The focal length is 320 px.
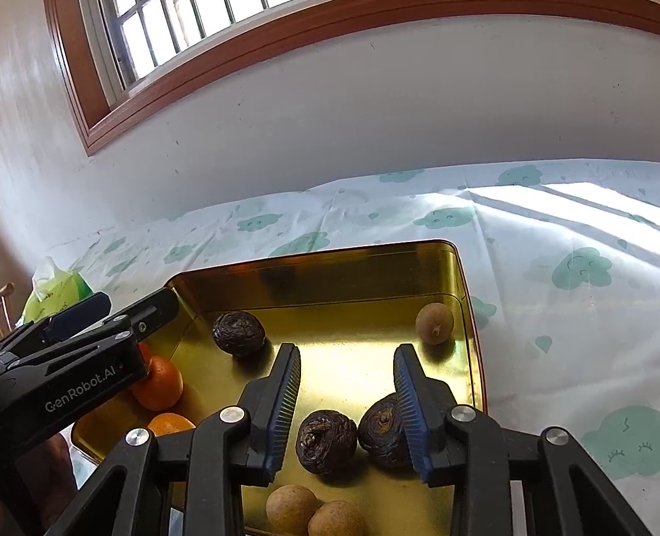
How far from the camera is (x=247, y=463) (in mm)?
66

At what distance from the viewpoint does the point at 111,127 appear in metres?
0.64

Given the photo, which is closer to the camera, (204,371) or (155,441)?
(155,441)

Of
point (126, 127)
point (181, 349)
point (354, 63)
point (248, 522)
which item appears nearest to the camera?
point (248, 522)

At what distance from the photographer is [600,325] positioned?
0.15 meters

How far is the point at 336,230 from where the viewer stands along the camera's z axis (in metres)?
0.35

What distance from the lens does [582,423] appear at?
0.12 m

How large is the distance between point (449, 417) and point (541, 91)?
542 mm

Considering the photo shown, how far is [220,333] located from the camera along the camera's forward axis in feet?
0.73

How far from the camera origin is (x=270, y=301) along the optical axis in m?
0.26

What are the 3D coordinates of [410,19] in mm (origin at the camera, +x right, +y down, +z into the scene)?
(116, -380, 376)

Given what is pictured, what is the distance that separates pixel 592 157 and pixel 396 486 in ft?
1.95

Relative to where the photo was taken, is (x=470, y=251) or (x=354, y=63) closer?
(x=470, y=251)

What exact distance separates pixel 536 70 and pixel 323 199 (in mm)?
405

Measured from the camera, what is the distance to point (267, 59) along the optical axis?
0.48 meters

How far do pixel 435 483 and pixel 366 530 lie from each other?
0.09 metres

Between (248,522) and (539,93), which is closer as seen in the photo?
(248,522)

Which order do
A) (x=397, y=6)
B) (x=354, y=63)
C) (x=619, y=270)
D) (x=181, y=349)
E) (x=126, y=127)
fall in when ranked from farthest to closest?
(x=126, y=127) → (x=354, y=63) → (x=397, y=6) → (x=181, y=349) → (x=619, y=270)

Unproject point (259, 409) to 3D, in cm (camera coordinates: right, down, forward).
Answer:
(-2.0, 3.9, 8.2)

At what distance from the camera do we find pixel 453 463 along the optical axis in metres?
0.06

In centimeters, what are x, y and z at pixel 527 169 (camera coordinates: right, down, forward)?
(24.7, -12.6, 34.0)

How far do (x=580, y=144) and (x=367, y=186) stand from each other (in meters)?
0.39

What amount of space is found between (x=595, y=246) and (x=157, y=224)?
0.68 meters
